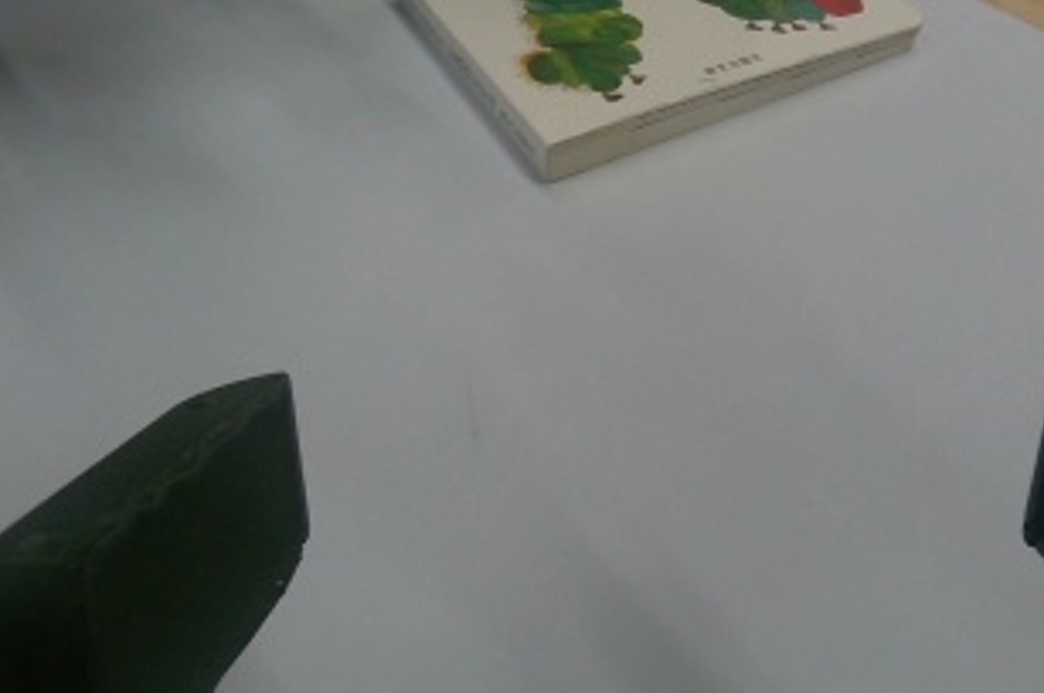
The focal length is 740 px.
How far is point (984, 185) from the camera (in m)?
0.256
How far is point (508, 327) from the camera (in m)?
0.209
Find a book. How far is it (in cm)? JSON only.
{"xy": [617, 42], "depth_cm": 26.7}
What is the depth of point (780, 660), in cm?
16.1
